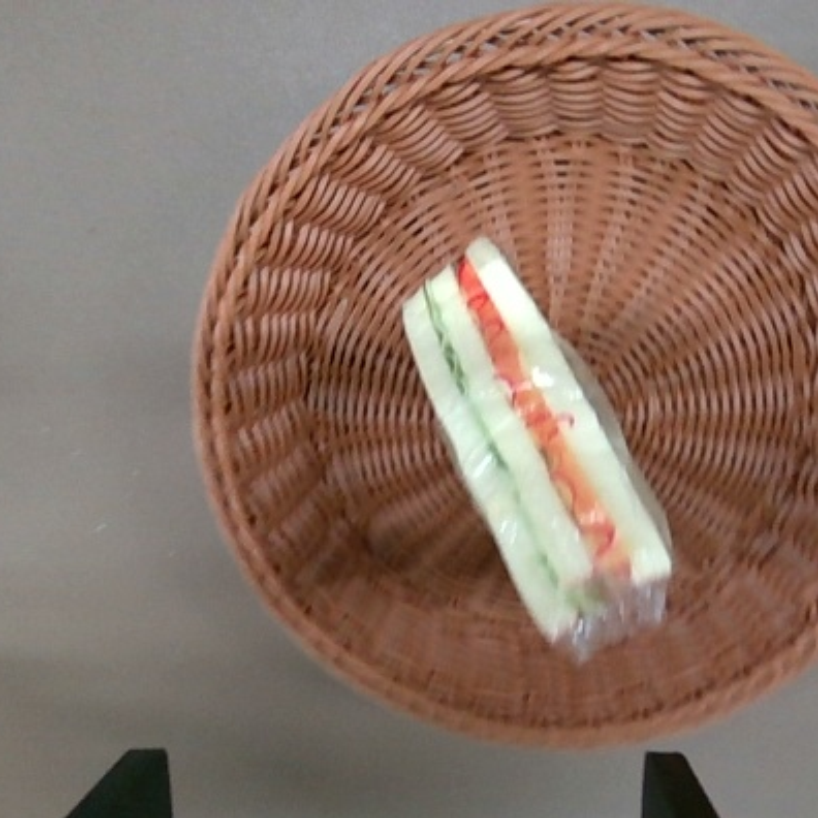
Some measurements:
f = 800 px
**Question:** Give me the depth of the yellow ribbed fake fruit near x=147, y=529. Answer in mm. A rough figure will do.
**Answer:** Not in frame.

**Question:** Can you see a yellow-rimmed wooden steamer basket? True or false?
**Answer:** False.

